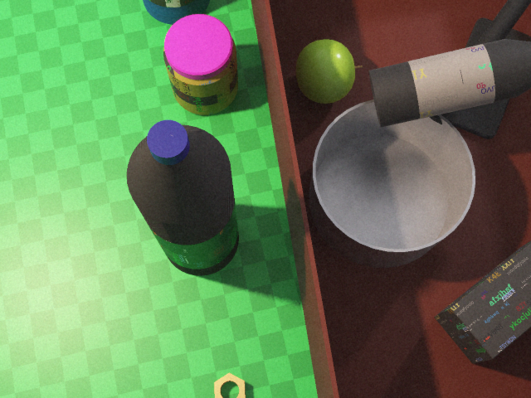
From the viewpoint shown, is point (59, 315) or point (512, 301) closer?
point (512, 301)

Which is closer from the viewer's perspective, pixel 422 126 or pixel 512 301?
pixel 512 301

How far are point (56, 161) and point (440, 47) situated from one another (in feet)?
1.618

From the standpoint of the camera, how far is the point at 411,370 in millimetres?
774

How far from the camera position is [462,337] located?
74.9 cm

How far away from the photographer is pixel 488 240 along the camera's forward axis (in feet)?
2.680

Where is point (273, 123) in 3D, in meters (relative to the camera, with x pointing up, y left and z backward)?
(0.089, -0.009, -0.832)

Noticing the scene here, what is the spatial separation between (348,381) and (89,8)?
1.829 feet

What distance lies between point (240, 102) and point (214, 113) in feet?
0.118

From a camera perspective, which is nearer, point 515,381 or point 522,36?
point 515,381

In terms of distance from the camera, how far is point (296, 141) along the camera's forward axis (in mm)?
851

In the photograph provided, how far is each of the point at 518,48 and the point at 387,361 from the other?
1.166 feet

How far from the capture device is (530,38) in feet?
2.900

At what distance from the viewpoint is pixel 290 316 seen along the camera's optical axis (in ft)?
2.602

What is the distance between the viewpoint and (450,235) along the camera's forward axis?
2.685 feet

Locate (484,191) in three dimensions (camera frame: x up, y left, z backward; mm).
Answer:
(9, -257, -834)

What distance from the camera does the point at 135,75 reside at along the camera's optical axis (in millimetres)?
877

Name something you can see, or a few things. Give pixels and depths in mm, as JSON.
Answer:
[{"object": "jar", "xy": [202, 64], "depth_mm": 764}]
